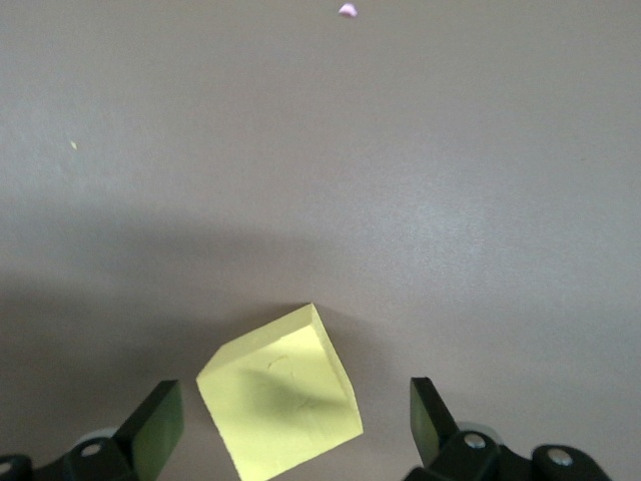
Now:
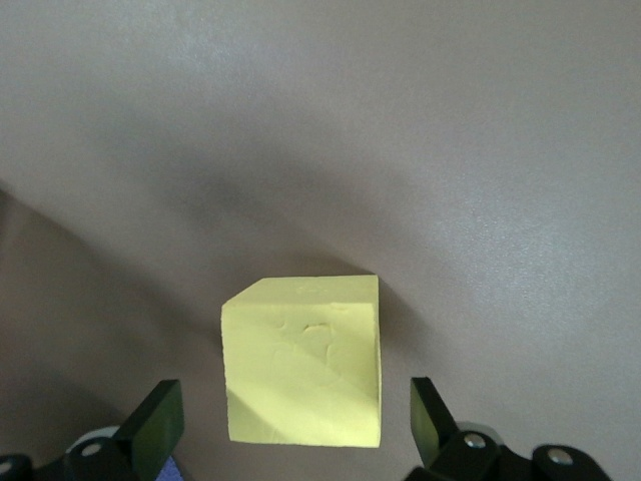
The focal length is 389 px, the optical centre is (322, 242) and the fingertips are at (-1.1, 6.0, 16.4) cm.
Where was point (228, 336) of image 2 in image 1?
[211, 401]
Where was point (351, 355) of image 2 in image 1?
[313, 371]
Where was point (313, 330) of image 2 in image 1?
[276, 365]
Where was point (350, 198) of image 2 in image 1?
[266, 252]
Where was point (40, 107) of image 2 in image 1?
out of view
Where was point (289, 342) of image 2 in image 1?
[261, 382]
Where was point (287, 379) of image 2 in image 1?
[272, 412]
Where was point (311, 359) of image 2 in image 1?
[283, 388]
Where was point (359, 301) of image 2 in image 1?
[301, 327]
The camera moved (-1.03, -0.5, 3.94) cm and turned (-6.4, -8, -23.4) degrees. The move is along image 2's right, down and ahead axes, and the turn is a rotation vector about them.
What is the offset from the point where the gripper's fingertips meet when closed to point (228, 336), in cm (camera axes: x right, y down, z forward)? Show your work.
In image 1: (211, 401)
Lens distortion: small
With the camera's turn undone = (211, 401) rotated by (6.4, 8, 23.4) degrees = (228, 307)
Disparity in y = 307 - 336 = -29 px
Pixels from centre = 307 - 242 = 65 px
Depth = (focal length × move down - pixels from centre × move ahead) / disparity = (389 × (-0.5) - 65 × 3.94) / (-29) = (-194.5 - 256.1) / (-29) = -450.6 / (-29) = 15.5 cm
Right of the camera = (x - centre x) × depth / focal length = (228 - 322) × 15.5 / 389 = -3.7 cm
Down from the camera = (y - centre y) × depth / focal length = (336 - 242) × 15.5 / 389 = 3.7 cm
Offset = (right, down, depth) - fingertips = (-3.7, 3.7, 15.5) - (-1.1, 6.0, 16.4) = (-2.6, -2.3, -0.9) cm
Would the fingertips close on that exact spot? no
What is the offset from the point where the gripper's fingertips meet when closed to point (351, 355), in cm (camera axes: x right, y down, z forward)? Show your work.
In image 1: (313, 371)
Lens distortion: small
With the camera's turn undone = (313, 371) rotated by (6.4, 8, 23.4) degrees = (325, 322)
Disparity in y = 322 - 355 = -33 px
Pixels from centre = 322 - 242 = 80 px
Depth = (focal length × move down - pixels from centre × move ahead) / disparity = (389 × (-0.5) - 80 × 3.94) / (-33) = (-194.5 - 315.2) / (-33) = -509.7 / (-33) = 15.4 cm
Right of the camera = (x - centre x) × depth / focal length = (351 - 322) × 15.4 / 389 = 1.1 cm
Down from the camera = (y - centre y) × depth / focal length = (355 - 242) × 15.4 / 389 = 4.5 cm
Offset = (right, down, depth) - fingertips = (1.1, 4.5, 15.4) - (-1.1, 6.0, 16.4) = (2.2, -1.5, -1.0) cm
Would the fingertips close on that exact spot? maybe
